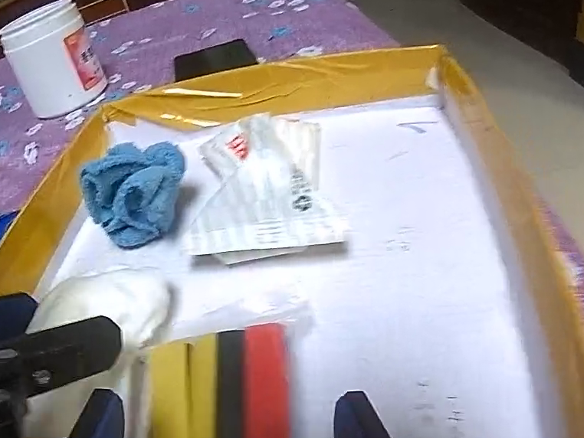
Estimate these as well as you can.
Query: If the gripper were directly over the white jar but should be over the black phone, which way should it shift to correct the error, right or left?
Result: right
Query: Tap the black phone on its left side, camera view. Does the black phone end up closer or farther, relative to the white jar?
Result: farther
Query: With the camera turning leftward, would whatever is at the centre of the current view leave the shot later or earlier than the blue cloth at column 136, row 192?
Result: earlier
